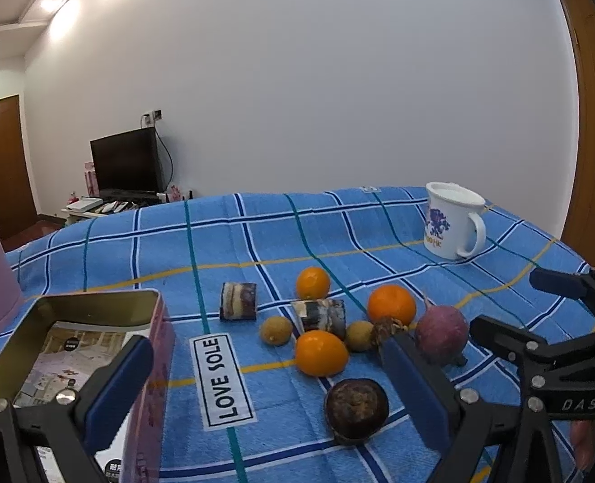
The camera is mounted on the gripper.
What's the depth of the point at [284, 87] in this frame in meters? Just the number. 1.250
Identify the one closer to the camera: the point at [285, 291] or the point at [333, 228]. point at [285, 291]
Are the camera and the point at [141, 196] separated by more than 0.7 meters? yes
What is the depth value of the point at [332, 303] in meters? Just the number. 0.225
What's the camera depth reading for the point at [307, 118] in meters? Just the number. 1.284
